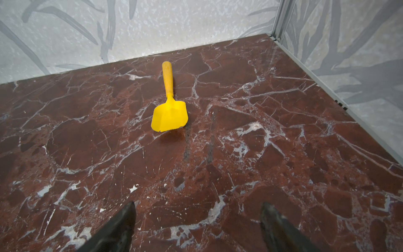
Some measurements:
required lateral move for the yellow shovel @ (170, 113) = left
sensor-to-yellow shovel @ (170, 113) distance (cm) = 29
